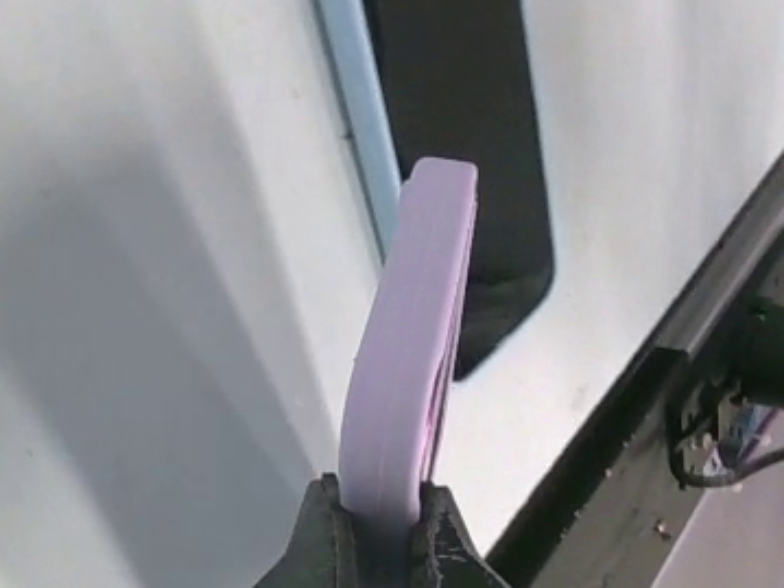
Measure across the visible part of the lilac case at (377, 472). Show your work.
Physical size ≈ 1.2 cm
Endpoints: (339, 467), (424, 480)
Size in pixels = √((424 - 339)² + (480 - 467)²) = 86 px
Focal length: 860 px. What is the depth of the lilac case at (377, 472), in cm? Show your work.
Distance from the camera = focal length · physical size / size in pixels = 860 · 1.2 / 86 = 12.0 cm
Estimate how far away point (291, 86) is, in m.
0.21
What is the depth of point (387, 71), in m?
0.22
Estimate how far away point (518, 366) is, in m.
0.33
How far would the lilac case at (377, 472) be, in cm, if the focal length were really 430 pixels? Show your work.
Distance from the camera = focal length · physical size / size in pixels = 430 · 1.2 / 86 = 6.0 cm
